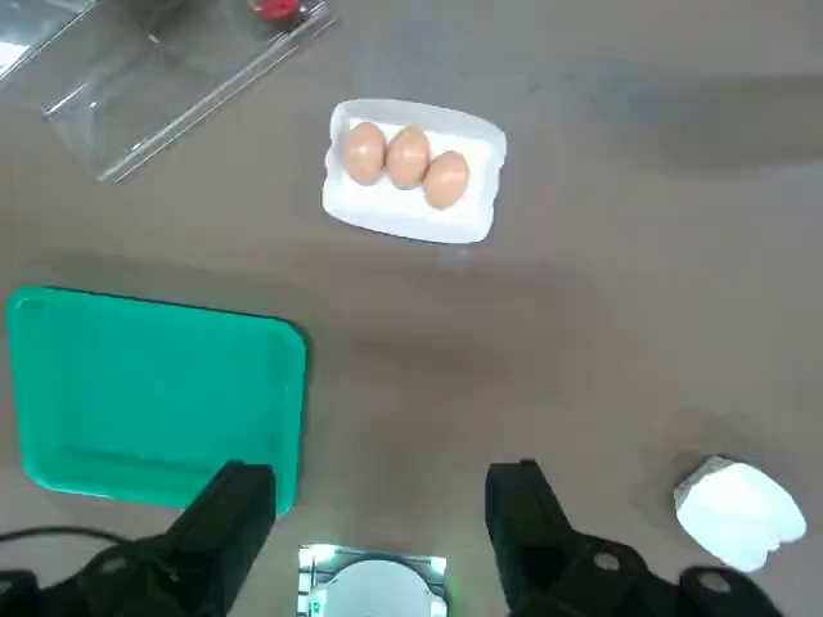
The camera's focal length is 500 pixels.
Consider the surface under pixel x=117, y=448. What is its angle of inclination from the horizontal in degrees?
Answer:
2
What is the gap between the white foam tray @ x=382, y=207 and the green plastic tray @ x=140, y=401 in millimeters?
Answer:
132
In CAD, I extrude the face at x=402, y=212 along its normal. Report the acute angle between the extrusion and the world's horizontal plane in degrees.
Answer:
85
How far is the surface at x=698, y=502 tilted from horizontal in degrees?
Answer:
21
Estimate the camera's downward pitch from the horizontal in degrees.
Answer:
73
